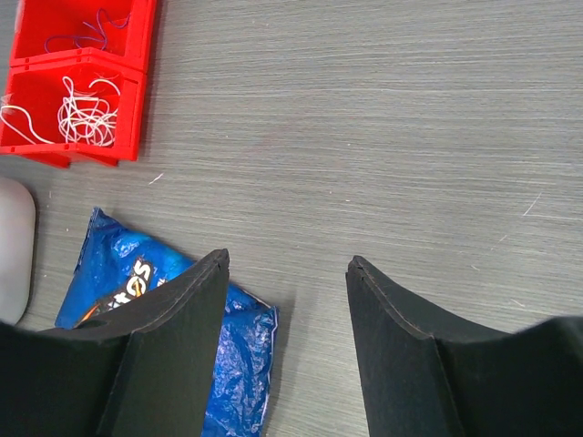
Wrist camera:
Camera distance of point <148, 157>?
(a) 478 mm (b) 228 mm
(a)
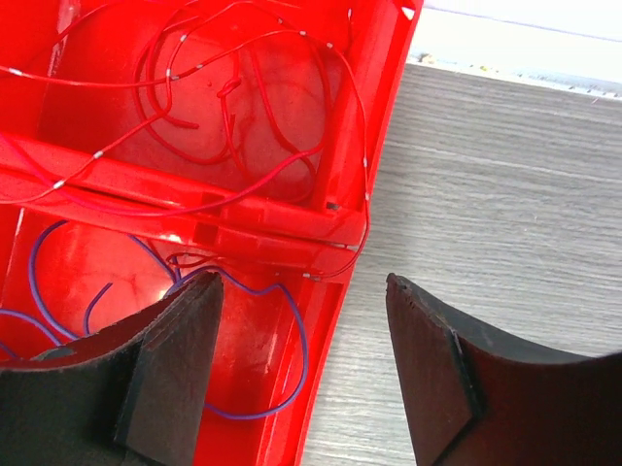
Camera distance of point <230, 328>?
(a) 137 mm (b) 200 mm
(b)
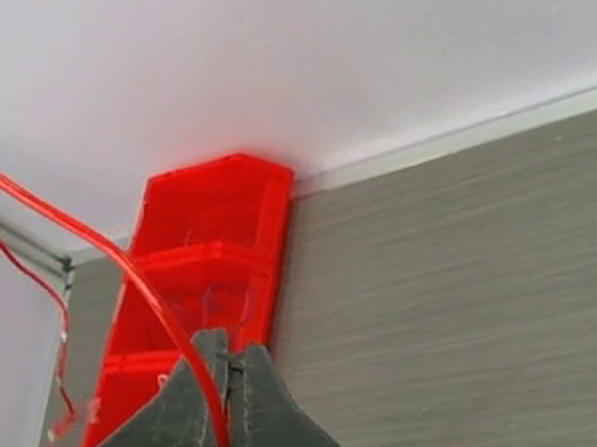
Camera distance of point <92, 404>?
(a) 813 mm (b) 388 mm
(a)
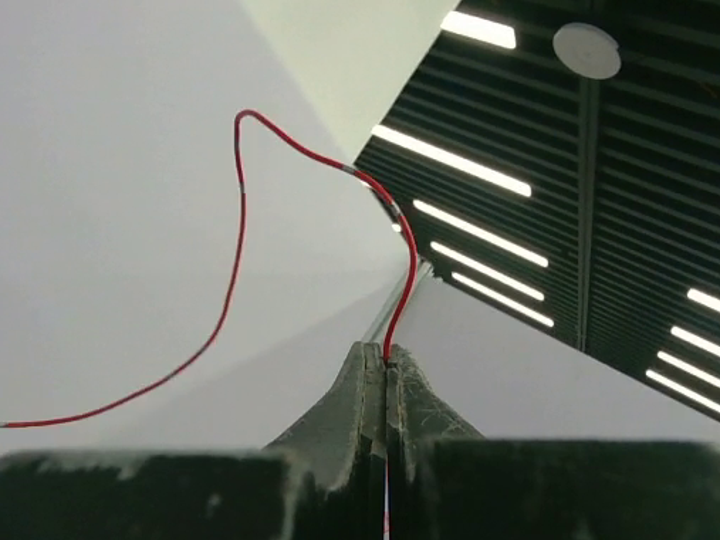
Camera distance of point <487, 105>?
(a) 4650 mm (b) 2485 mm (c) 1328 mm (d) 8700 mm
(b)
